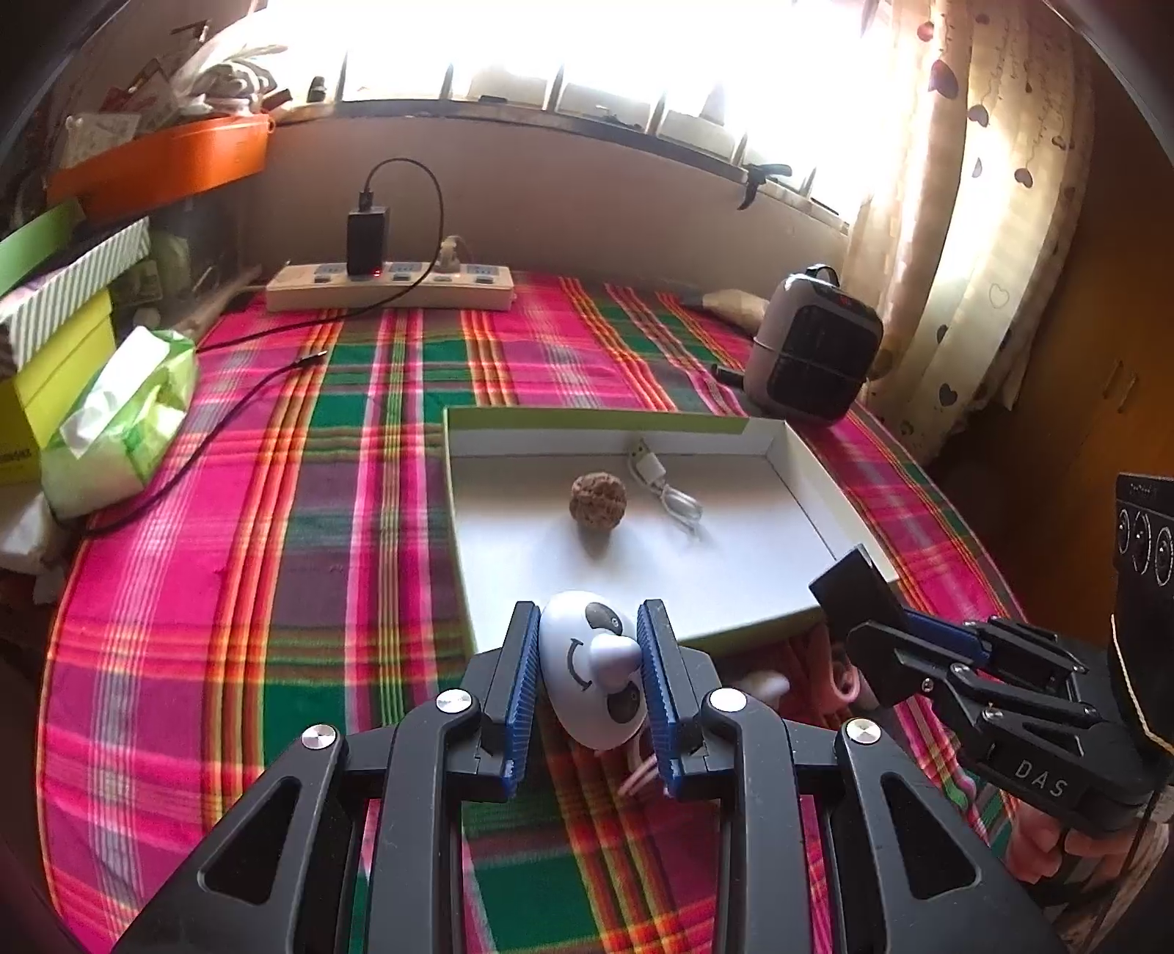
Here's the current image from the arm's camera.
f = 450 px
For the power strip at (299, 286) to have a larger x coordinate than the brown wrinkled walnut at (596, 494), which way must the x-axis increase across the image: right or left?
Left.

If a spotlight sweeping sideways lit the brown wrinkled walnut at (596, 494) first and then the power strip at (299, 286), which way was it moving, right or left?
Left.

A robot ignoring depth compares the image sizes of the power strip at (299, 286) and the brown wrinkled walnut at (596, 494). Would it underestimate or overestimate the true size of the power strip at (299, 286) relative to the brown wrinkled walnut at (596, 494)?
Underestimate.

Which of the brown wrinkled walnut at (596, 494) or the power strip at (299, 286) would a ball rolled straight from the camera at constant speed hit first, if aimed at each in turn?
The brown wrinkled walnut.

